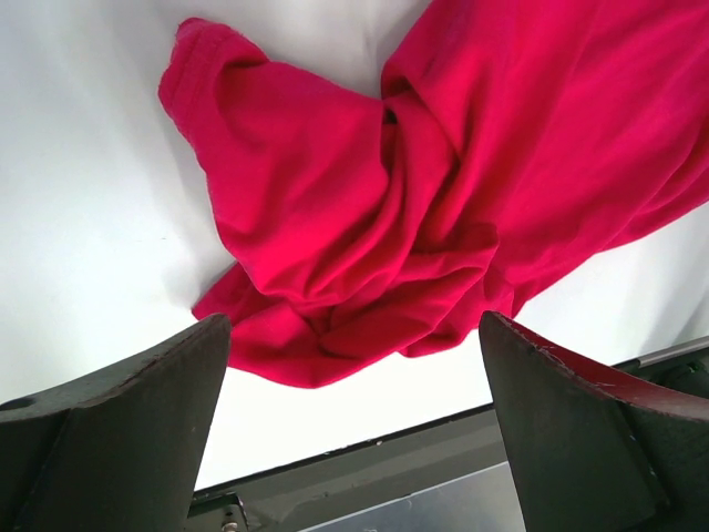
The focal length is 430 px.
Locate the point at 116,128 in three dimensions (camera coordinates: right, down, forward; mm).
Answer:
(-103, -60, 182)

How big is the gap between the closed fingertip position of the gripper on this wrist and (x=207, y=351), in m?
0.05

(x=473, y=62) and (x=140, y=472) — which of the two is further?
(x=473, y=62)

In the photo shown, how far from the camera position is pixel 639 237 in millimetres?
329

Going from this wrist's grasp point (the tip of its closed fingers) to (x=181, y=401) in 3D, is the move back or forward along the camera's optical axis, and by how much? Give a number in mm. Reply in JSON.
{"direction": "back", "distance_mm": 41}

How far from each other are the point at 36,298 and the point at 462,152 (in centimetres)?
22.4

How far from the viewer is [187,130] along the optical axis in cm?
16.4

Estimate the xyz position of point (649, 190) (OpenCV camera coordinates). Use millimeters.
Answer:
(196, -54, 289)

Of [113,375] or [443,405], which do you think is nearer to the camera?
[113,375]

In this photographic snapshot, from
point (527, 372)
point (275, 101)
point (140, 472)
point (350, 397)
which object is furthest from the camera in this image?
point (350, 397)

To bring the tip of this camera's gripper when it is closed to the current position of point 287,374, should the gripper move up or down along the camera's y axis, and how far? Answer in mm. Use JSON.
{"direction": "down", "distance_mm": 38}

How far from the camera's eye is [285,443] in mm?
358

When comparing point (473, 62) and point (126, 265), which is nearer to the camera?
point (473, 62)

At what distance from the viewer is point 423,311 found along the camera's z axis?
22.7 cm

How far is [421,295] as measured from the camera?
0.747 ft

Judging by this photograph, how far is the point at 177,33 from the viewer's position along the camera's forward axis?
0.543 feet

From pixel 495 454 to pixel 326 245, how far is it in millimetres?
403

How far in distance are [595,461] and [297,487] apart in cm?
37.7

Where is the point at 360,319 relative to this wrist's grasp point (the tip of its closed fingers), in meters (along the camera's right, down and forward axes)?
(0.003, 0.010, 0.091)

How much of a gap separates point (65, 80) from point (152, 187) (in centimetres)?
5.3

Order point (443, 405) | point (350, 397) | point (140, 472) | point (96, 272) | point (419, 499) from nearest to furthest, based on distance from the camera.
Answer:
1. point (140, 472)
2. point (96, 272)
3. point (350, 397)
4. point (443, 405)
5. point (419, 499)

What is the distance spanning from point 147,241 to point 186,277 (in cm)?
3.0

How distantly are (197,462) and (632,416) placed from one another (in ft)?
0.35

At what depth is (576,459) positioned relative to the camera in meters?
0.09

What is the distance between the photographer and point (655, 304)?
0.42 metres

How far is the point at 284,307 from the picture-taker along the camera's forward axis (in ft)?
0.74

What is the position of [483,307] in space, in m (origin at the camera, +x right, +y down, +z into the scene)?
(0.075, 0.023, 0.259)
